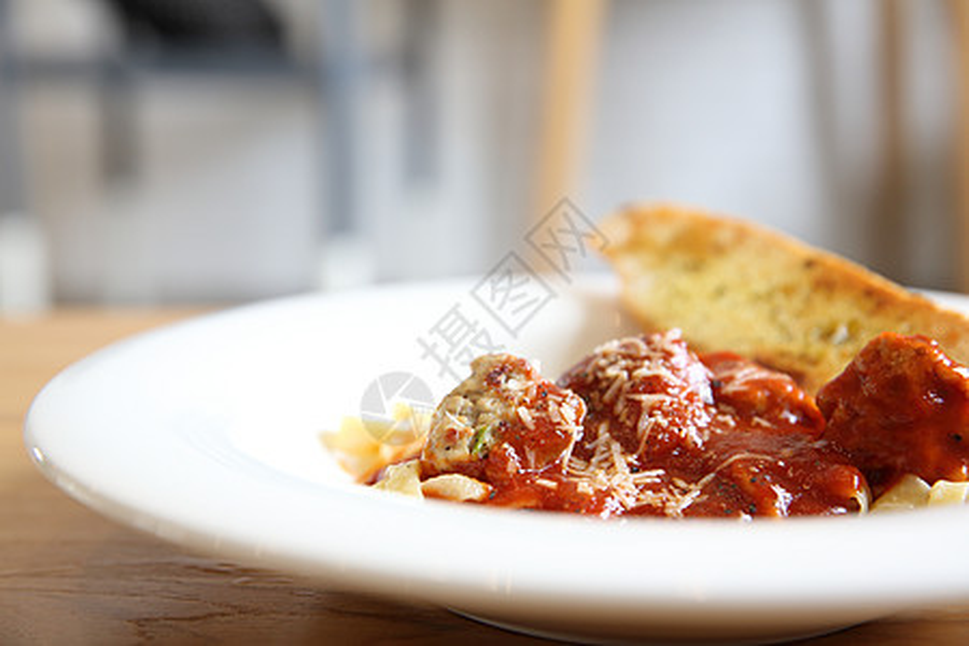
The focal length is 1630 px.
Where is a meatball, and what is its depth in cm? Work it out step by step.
Location: (502, 423)
Opposite edges: (427, 440), (584, 405)
Apparent size = sqrt((584 - 427)^2 + (440 - 405)^2) = 161 px
Real size: about 3.8 cm
Depth = focal length * real size / apparent size = 1630 * 3.8 / 161 = 38.5 cm
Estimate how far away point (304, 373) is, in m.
0.448
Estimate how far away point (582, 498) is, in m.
0.366
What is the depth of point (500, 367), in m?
0.393
